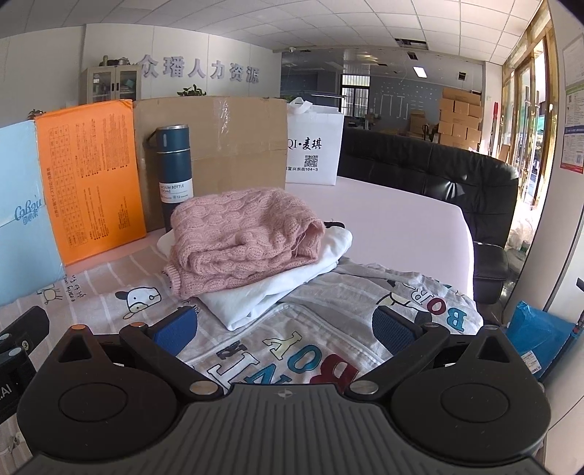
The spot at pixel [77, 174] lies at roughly 0.374 meters from the camera.
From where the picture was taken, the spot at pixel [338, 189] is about 0.875 meters away.
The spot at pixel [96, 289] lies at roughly 0.352 meters from the camera.
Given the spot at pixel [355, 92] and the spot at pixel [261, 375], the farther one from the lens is the spot at pixel [355, 92].
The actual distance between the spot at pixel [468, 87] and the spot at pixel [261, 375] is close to 6.766 meters.
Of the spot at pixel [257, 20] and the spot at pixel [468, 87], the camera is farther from the spot at pixel [468, 87].
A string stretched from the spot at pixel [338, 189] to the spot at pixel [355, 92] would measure 6.126 meters.
